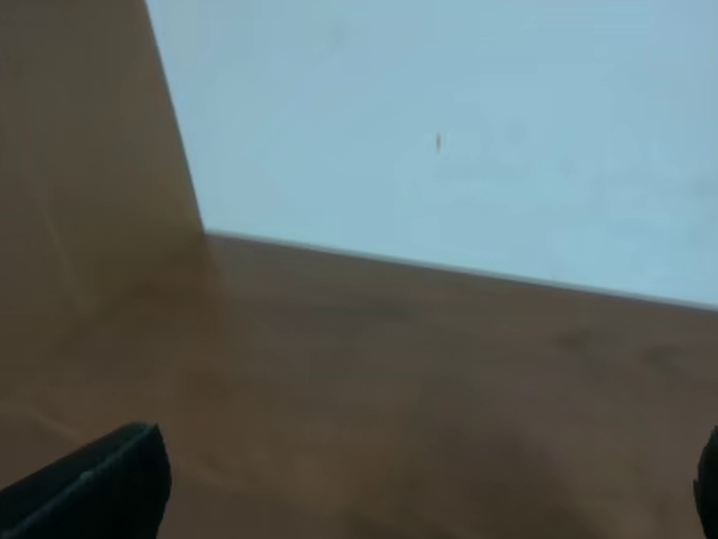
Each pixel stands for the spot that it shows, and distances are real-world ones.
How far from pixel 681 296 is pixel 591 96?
0.261 m

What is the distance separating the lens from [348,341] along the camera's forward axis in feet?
2.039

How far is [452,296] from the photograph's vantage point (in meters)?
0.669

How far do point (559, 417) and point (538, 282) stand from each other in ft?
0.695

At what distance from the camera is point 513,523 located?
16.76 inches

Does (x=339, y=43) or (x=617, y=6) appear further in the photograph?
(x=339, y=43)

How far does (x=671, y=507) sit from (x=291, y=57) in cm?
57.3

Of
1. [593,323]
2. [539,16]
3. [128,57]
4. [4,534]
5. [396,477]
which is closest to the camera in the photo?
[4,534]

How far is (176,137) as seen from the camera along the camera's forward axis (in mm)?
772

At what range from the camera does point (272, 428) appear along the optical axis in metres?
0.533

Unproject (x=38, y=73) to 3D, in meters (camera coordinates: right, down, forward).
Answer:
(-0.304, -0.188, 0.579)

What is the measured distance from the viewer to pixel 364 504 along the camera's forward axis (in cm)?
45.5

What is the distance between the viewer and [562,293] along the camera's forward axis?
0.650m

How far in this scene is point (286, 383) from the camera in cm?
57.7

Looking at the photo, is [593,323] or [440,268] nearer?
[593,323]

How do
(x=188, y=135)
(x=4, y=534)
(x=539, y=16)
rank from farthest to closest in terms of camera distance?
(x=188, y=135)
(x=539, y=16)
(x=4, y=534)

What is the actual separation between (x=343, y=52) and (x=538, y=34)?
0.209 meters

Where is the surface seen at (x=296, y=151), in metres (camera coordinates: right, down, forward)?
(-0.074, -0.146, 0.720)

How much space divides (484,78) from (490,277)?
9.40 inches

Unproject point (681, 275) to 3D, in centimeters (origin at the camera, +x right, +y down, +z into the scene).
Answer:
(36.4, 0.7, 61.0)

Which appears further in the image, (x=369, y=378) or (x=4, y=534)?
(x=369, y=378)

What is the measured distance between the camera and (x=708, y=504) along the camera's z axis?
87 millimetres

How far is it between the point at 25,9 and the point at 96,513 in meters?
0.607
